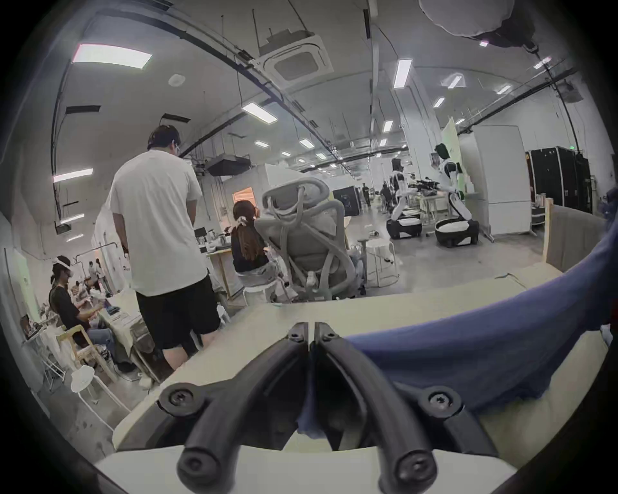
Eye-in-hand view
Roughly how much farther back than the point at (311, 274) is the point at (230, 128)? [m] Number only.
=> 4.70
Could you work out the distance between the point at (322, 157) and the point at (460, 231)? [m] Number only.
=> 6.96
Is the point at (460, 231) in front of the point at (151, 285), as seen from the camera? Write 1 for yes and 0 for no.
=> 0
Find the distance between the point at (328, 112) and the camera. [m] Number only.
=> 6.12
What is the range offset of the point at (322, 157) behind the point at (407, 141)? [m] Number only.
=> 3.17
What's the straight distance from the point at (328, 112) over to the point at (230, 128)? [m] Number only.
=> 3.94
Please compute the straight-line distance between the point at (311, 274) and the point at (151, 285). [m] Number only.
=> 0.86
